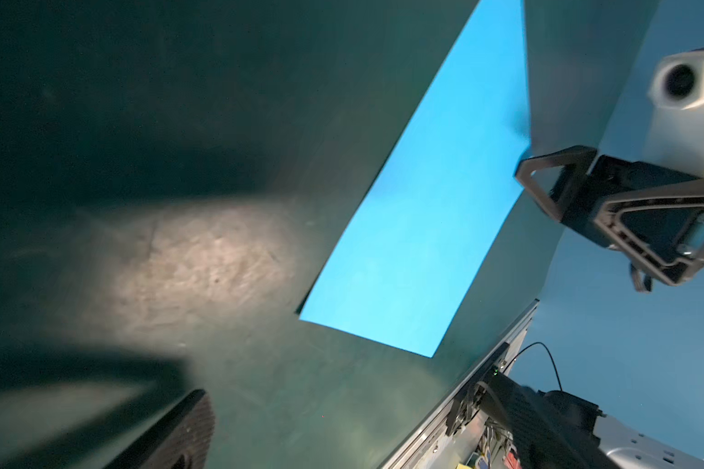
> Which side would I find the blue strip on relative to my fingers, left or right?
[A] left
[B] right
[B]
> What's the along-axis gap between the gripper tips and the blue strip?
[A] 2.5 cm
[B] 4.5 cm
[C] 1.4 cm
[D] 8.2 cm
[D]
